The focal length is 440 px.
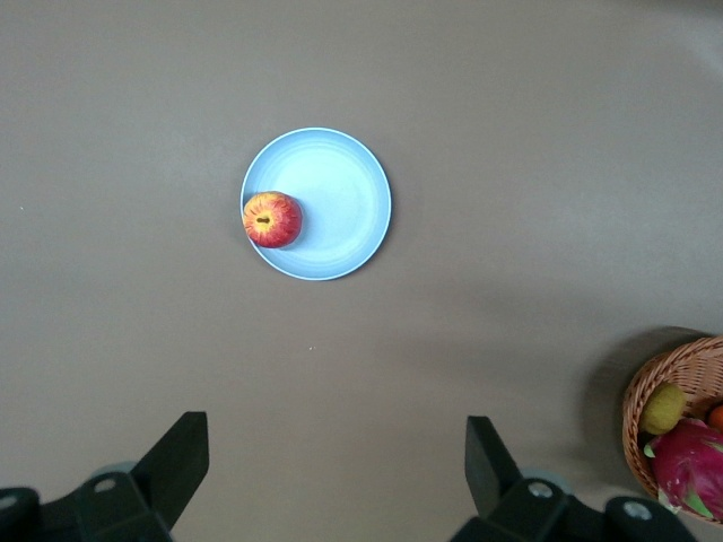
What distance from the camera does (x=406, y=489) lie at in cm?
64.2

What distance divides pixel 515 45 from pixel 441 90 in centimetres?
11.1

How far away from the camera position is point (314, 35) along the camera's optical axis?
57.0cm

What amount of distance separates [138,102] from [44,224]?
22.0 cm

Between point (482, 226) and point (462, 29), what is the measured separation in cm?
25.6

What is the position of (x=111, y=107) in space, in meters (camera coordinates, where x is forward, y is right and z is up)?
(0.590, -0.345, 0.229)

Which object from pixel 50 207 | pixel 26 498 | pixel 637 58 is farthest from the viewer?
pixel 50 207

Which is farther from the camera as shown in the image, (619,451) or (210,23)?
(619,451)

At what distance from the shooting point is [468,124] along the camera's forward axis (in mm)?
577

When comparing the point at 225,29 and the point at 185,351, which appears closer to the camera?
the point at 225,29

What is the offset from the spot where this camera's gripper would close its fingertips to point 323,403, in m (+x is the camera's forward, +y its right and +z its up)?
(0.466, -0.049, -0.122)

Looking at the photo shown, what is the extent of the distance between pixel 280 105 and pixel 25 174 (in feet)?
1.222

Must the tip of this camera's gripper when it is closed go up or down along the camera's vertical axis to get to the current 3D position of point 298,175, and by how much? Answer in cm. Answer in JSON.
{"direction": "up", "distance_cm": 19.6}

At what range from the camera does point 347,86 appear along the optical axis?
57.7cm

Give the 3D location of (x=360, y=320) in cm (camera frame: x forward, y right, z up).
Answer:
(61.4, -0.6, -6.2)

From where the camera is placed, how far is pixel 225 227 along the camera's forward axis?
605 millimetres

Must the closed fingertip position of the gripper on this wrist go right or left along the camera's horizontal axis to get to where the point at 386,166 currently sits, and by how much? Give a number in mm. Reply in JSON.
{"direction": "right", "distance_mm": 40}

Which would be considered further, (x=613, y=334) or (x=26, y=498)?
(x=613, y=334)

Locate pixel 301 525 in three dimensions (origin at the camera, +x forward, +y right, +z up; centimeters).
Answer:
(65.5, -9.6, -37.7)

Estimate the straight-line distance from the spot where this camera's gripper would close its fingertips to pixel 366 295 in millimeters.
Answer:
447

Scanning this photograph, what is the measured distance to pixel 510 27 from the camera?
0.561 metres

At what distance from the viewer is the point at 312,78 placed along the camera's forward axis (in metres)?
0.577

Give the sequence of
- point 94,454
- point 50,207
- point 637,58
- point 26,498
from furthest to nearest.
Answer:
1. point 94,454
2. point 50,207
3. point 637,58
4. point 26,498

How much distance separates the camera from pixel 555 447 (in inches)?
24.69

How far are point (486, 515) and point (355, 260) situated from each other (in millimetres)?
501

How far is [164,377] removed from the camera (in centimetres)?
63.4

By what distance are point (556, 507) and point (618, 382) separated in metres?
0.610
